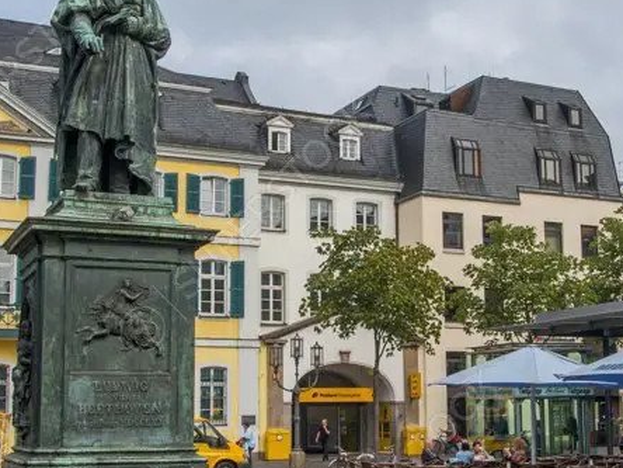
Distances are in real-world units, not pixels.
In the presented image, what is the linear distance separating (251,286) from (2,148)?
9464mm

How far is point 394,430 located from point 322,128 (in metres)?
12.0

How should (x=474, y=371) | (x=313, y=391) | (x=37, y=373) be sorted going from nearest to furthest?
(x=37, y=373) < (x=474, y=371) < (x=313, y=391)

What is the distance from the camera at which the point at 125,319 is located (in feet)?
29.1

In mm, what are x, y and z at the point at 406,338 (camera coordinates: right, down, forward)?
(2784, 3046, 32399)

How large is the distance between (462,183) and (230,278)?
1113 centimetres

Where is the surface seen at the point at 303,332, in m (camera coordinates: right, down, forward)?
(-0.25, 3.38, 38.23)

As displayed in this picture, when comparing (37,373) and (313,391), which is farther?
(313,391)

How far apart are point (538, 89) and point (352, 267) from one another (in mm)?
21880

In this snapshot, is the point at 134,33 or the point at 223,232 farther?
the point at 223,232

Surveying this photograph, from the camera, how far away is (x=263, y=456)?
37.5 metres

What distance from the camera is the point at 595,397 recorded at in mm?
29914

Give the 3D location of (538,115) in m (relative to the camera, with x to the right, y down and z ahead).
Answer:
(10.17, -5.28, 49.45)

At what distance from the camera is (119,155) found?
9520mm

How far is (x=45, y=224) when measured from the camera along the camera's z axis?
873cm

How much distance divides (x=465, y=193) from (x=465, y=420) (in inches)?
369

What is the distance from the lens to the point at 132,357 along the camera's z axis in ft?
29.1

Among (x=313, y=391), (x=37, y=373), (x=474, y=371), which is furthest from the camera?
(x=313, y=391)

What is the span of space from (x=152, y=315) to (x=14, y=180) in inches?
1103

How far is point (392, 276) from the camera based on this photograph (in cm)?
3203

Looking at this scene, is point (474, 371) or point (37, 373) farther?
point (474, 371)

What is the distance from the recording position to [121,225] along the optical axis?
29.3 ft

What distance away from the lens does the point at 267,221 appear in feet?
134
